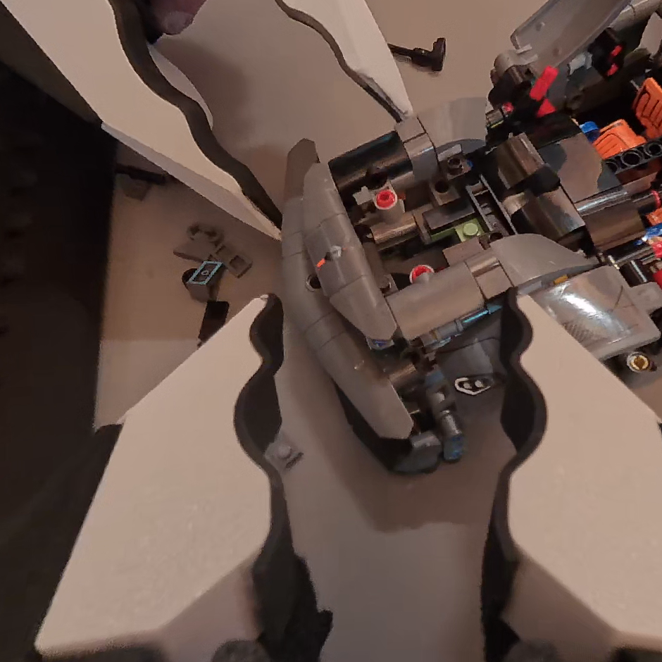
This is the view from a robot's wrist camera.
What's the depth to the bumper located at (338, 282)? 162 mm
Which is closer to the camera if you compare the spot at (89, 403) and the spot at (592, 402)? the spot at (592, 402)
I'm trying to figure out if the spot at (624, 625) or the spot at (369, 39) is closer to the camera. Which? the spot at (624, 625)
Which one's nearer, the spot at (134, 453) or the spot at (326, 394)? the spot at (134, 453)
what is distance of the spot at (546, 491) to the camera 76 mm
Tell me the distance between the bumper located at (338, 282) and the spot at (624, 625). 117 mm
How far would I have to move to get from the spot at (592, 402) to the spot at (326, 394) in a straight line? 120 mm
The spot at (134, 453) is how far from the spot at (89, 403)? 141 mm
